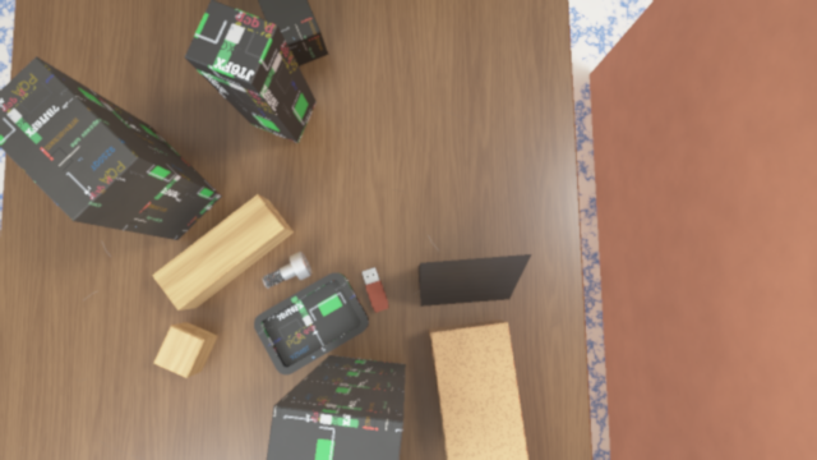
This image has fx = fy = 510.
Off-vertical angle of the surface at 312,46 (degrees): 0
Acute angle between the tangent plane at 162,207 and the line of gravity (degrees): 0
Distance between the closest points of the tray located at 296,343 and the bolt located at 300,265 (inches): 0.3
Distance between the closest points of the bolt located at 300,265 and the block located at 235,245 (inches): 0.6
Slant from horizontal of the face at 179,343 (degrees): 0
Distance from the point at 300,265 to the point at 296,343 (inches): 2.7
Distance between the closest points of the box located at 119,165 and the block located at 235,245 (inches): 0.9
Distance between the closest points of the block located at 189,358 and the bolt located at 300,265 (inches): 2.4
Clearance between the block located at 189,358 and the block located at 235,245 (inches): 0.6
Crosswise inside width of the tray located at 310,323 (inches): 1.8
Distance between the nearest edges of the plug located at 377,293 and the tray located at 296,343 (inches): 0.3
